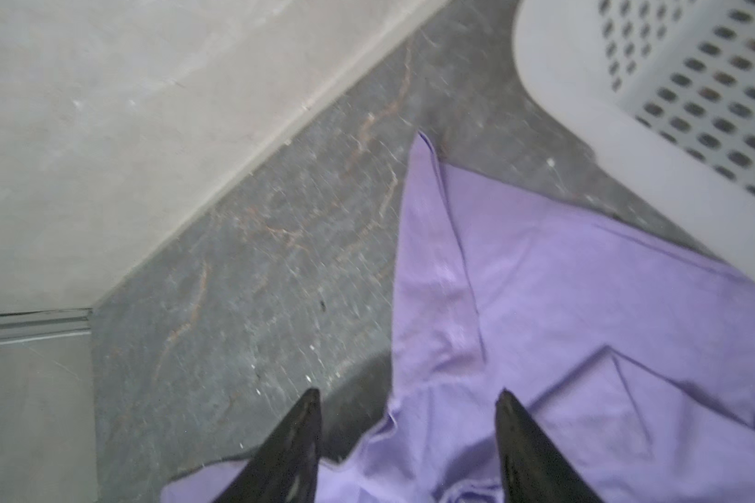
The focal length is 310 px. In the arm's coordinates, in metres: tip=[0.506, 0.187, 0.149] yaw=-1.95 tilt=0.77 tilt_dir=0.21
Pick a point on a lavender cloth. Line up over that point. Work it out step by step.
Lavender cloth: at (688, 392)
Where the gripper would land: (500, 331)
Offset right in the picture ≈ 0.098 m
Offset up in the picture ≈ -0.022 m
Picture right, in the arm's axes = (cos(yaw), sin(yaw)) = (cos(-1.95), sin(-1.95)) = (-0.370, -0.929)
Picture up, in the arm's axes = (-sin(yaw), cos(yaw)) = (0.929, -0.370)
Move = offset right * picture right + offset up * picture up = 0.098 * (-0.370, -0.929) + (-0.022) * (0.929, -0.370) = (-0.057, -0.083) m
New position = tip + move = (0.506, 0.187) + (-0.057, -0.083) = (0.449, 0.104) m
Length of the move = sqrt((-0.057)^2 + (-0.083)^2) = 0.101 m
Lined up already (within 0.02 m)? 0.101 >= 0.02, so no
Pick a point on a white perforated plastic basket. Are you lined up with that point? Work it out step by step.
White perforated plastic basket: at (697, 57)
Where the gripper would land: (500, 331)
Offset right in the picture ≈ 0.120 m
Offset up in the picture ≈ 0.152 m
Picture right, in the arm's axes = (cos(yaw), sin(yaw)) = (cos(-1.95), sin(-1.95)) = (-0.370, -0.929)
Picture up, in the arm's axes = (-sin(yaw), cos(yaw)) = (0.929, -0.370)
Move = offset right * picture right + offset up * picture up = 0.120 * (-0.370, -0.929) + 0.152 * (0.929, -0.370) = (0.097, -0.168) m
New position = tip + move = (0.506, 0.187) + (0.097, -0.168) = (0.603, 0.019) m
Length of the move = sqrt(0.097^2 + (-0.168)^2) = 0.194 m
Lined up (within 0.02 m)? 0.194 >= 0.02, so no
